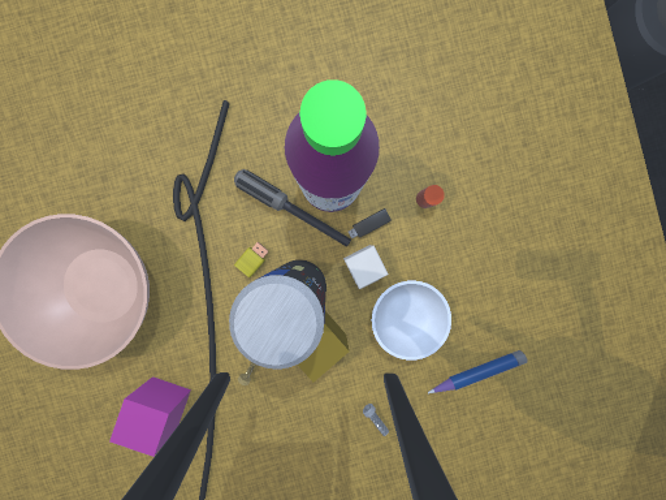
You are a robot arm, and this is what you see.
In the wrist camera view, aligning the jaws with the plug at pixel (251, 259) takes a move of 6.6 centimetres to the left and 0.8 centimetres up.
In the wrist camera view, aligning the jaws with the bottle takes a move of 1.1 centimetres to the right and 10.4 centimetres up.
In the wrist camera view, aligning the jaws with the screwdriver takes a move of 3.6 centimetres to the left and 6.2 centimetres up.
